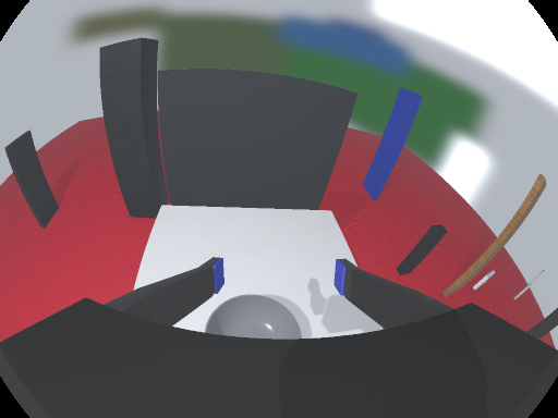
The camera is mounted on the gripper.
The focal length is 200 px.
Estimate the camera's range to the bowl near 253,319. roughly 364 millimeters
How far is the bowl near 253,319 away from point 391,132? roughly 2136 millimeters
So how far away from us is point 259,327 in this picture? roughly 357 millimeters
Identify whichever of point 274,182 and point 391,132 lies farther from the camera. point 391,132
